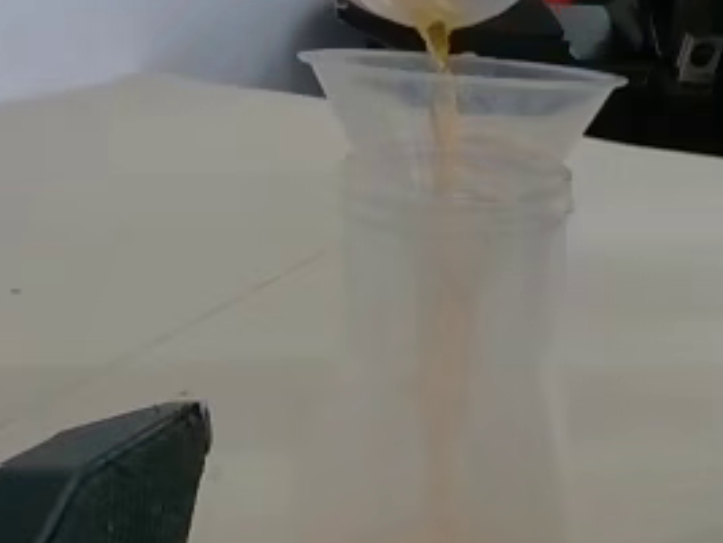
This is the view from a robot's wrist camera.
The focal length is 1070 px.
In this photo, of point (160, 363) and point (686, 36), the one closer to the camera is point (686, 36).
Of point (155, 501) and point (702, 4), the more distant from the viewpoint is point (702, 4).
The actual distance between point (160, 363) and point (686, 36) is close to 28.3 centimetres.
